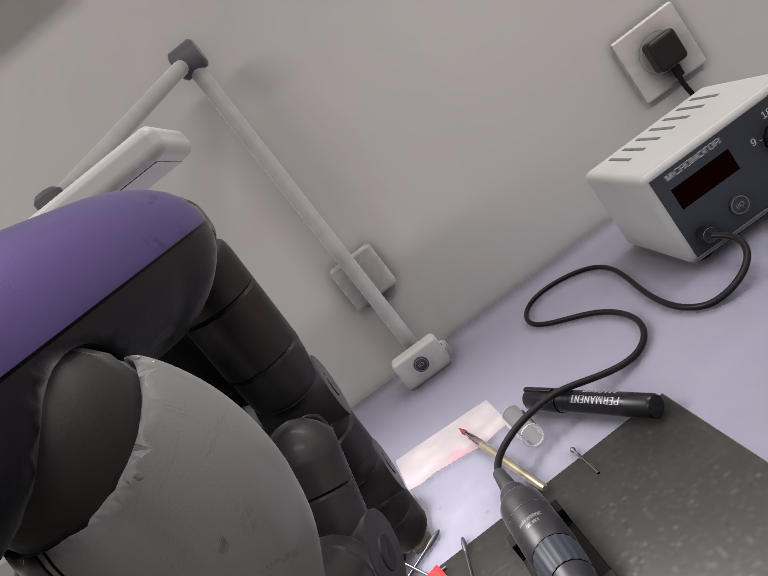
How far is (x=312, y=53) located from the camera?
76.3cm

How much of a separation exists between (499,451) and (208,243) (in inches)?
13.03

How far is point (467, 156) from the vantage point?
0.793 meters

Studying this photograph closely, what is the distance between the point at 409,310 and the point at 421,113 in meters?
0.242

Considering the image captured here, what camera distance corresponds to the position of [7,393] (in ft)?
0.342

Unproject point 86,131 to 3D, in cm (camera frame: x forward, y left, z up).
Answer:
(77.0, 35.1, 18.5)

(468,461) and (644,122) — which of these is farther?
(644,122)

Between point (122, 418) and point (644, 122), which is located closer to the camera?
point (122, 418)

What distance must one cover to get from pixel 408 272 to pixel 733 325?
424 millimetres

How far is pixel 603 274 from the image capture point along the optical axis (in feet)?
2.228

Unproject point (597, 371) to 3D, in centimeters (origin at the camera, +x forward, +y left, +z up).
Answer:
(52.2, -17.1, -6.7)

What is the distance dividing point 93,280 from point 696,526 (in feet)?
1.035

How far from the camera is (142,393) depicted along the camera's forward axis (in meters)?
0.125

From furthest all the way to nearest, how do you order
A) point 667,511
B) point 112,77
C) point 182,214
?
point 112,77
point 667,511
point 182,214

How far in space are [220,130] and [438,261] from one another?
0.307 m

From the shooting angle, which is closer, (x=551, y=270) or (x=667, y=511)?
(x=667, y=511)

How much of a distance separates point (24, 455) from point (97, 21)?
30.41 inches

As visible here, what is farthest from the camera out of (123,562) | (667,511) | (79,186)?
(79,186)

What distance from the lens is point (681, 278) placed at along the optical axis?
0.561 meters

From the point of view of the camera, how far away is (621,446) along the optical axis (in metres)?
0.422

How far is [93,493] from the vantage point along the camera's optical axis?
0.115m

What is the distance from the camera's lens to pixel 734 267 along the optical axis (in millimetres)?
519

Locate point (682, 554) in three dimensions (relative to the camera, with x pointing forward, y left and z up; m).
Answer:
(0.321, -0.147, -0.131)
